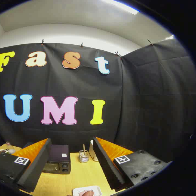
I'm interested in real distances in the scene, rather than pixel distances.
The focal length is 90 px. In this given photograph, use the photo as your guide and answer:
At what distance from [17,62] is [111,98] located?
119.9cm

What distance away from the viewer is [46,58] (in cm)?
77.0

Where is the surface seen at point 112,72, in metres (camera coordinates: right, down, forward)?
(0.211, -0.375, 1.132)

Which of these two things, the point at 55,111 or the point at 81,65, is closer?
the point at 55,111

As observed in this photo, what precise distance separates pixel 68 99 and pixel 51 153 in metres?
0.579

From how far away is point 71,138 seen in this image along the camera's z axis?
0.796 metres

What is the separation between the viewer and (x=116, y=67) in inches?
46.30

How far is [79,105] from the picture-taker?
0.875 metres

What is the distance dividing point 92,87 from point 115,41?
1254mm

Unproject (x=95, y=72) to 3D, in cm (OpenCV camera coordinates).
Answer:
(-1.8, -34.3, 101.0)

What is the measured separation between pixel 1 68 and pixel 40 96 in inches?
26.39

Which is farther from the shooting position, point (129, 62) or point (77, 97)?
point (129, 62)

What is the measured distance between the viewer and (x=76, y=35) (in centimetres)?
101.1

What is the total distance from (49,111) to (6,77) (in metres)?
0.670

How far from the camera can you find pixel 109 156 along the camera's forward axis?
3.29 inches

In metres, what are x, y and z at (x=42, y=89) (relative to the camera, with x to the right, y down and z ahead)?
(-0.515, -0.094, 0.721)

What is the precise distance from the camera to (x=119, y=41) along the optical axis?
140.9 cm

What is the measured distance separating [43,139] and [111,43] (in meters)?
1.868

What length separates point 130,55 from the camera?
109.0 cm

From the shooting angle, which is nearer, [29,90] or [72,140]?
[29,90]

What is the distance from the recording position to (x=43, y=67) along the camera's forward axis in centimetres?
74.3
